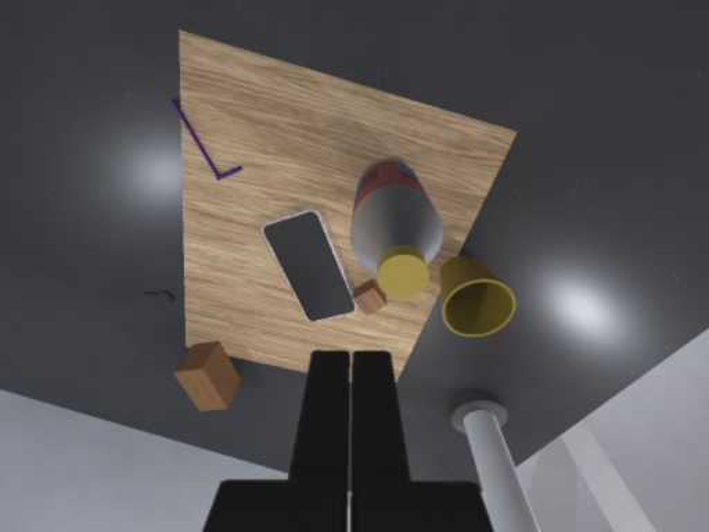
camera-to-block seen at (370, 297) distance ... 0.384 m.
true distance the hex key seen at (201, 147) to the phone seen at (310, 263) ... 0.175 m.
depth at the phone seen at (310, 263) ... 0.383 m.
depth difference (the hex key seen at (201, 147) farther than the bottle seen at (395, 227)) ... 0.132 m.
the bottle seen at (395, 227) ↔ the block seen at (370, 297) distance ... 0.202 m.
